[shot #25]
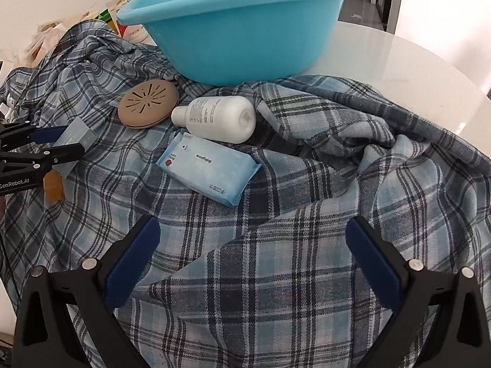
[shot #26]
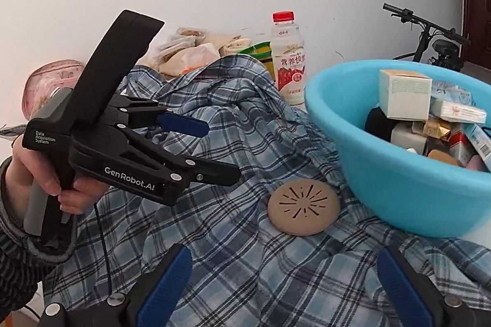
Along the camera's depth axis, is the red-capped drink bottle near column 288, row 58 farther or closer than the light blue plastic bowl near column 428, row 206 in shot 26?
Farther.

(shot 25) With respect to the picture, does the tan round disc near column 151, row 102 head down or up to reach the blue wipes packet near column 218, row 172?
Down.

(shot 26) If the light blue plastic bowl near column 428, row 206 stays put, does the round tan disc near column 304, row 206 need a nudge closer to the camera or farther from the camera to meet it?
Closer.

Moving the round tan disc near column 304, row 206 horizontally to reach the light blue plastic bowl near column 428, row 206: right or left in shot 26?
Right.

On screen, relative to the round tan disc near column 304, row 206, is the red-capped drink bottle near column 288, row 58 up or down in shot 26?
Up.

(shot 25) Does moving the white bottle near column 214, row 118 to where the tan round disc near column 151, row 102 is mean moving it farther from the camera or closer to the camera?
Farther.

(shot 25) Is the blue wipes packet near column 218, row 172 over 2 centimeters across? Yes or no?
Yes.

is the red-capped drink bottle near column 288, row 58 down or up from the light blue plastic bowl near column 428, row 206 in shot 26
Up.

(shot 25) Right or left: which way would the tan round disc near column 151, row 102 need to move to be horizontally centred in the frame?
Right.

